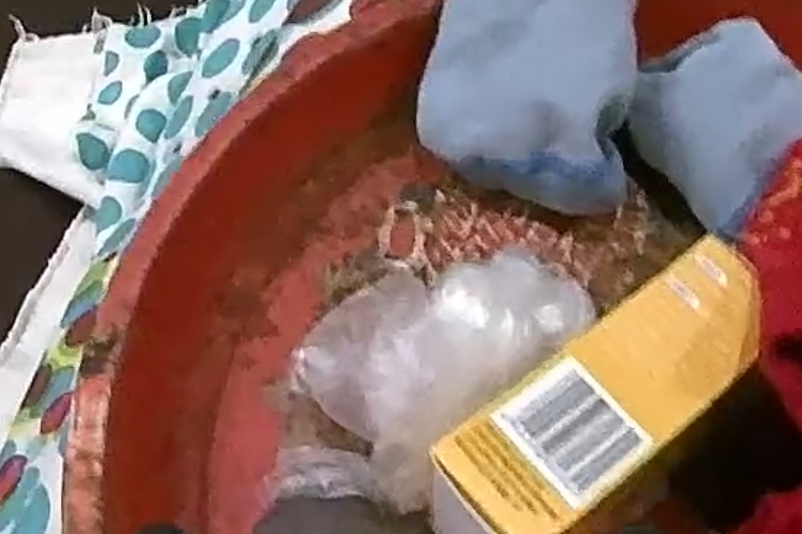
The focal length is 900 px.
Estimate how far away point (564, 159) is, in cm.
23.8
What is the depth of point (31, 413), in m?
0.294
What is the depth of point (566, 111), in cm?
23.0
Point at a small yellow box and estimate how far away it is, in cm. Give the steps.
Pixel: (555, 457)
Endpoints: (556, 355), (648, 475)
Size in pixels = sqrt((648 - 556)**2 + (475 - 355)**2) = 151 px
Actual size ~ 3.1 cm
Depth = focal length * actual size / size in pixels = 900 * 3.1 / 151 = 18.5 cm
